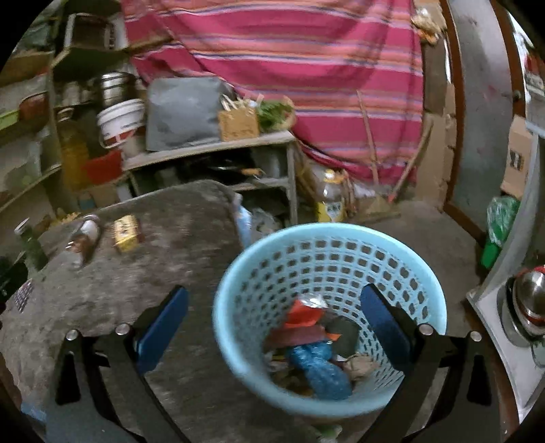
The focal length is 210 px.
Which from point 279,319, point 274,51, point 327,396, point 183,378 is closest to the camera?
point 183,378

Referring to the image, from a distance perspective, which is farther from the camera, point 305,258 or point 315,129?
point 315,129

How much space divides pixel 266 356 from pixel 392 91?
58.30 inches

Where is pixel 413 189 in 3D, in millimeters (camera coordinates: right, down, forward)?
(1047, -254, 1308)

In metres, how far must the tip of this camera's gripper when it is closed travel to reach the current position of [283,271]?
0.183

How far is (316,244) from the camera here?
0.306 m

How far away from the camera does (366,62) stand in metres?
0.896

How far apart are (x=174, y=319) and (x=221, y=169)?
81.2 centimetres

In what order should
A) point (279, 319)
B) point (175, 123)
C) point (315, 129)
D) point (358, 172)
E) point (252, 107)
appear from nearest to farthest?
1. point (279, 319)
2. point (252, 107)
3. point (175, 123)
4. point (315, 129)
5. point (358, 172)

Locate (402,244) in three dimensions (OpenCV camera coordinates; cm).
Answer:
(17.4, 2.9, 24.4)

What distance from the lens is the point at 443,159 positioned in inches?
42.36

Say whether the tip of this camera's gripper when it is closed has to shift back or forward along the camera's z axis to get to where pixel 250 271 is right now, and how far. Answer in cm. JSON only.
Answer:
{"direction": "forward", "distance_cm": 12.4}

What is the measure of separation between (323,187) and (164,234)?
0.908 metres

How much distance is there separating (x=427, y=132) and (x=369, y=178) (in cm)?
59.9

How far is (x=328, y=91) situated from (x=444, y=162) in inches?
37.53

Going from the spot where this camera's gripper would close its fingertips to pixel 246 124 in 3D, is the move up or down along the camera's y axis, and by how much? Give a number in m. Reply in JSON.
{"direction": "up", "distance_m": 0.423}

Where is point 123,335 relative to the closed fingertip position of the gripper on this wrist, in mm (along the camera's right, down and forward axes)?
(-60, 7, -72)

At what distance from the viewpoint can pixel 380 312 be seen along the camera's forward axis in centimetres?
8.4

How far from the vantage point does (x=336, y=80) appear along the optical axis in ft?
3.179

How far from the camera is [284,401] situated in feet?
0.360

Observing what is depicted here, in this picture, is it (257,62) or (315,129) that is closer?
(257,62)

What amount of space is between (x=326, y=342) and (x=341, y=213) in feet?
2.931

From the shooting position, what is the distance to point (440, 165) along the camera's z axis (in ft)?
3.660

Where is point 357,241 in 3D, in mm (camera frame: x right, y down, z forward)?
(122, 26, 289)

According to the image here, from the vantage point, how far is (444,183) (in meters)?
1.119

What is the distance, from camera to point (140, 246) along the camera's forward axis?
30.8cm

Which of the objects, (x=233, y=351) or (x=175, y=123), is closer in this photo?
(x=233, y=351)
